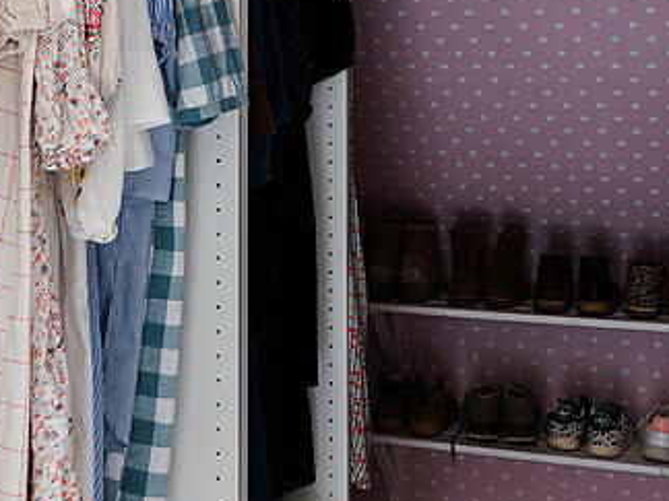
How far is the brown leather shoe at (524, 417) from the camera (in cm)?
302.9
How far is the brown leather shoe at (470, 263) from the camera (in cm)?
306.2
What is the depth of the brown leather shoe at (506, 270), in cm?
301.6
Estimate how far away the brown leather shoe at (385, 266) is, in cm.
313.1
